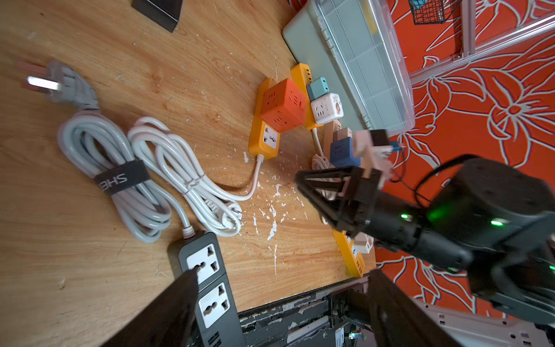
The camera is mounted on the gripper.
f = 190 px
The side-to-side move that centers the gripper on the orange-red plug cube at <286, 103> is 1.0 centimeters to the right.
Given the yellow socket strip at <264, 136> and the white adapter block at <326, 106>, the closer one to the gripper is the yellow socket strip.
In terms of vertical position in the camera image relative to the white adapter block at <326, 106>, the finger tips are further down.
